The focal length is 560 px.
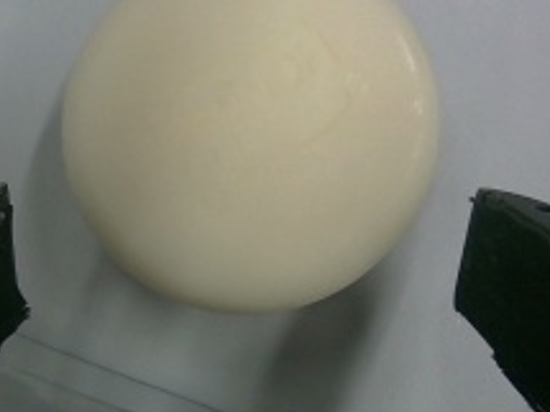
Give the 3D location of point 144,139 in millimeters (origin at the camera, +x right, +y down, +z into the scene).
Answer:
(-21, -11, 88)

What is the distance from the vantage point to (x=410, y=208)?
0.096 m

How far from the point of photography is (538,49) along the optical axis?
0.439 ft

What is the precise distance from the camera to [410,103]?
0.094 meters

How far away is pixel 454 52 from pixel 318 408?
0.085 metres

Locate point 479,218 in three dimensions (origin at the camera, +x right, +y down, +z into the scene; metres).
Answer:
(0.032, 0.002, 0.096)

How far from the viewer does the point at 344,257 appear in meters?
0.093

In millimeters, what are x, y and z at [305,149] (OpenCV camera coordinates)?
(5, -9, 91)

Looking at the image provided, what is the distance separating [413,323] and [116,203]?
0.074 m

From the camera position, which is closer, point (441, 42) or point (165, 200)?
point (165, 200)

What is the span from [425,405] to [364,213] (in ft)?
0.196

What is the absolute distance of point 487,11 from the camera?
133 millimetres

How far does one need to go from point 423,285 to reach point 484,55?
0.053 meters

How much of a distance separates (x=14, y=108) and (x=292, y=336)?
0.272 ft

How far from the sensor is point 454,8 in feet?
0.434

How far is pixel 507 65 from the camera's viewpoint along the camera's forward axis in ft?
0.436

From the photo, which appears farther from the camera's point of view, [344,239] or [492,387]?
[492,387]

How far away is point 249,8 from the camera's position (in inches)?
3.62

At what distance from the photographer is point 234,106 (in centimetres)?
9.0

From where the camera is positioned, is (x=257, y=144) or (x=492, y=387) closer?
(x=257, y=144)

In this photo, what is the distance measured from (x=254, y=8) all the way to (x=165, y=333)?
0.073 m
